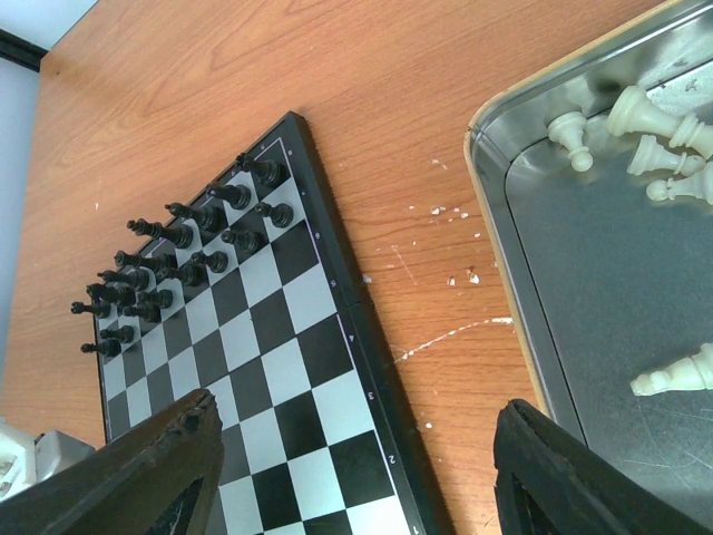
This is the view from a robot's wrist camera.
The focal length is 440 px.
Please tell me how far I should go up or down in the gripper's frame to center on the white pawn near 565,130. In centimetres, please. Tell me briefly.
I'd say 3.9 cm up.

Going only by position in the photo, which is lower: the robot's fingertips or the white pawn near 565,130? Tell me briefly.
In the photo, the robot's fingertips appear lower than the white pawn near 565,130.

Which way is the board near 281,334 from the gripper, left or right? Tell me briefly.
Left!

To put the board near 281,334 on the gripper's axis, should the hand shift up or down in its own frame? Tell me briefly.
Move down.

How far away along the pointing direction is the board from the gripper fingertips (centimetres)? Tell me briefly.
Looks like 14.3 cm.

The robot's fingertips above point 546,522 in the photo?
Yes.

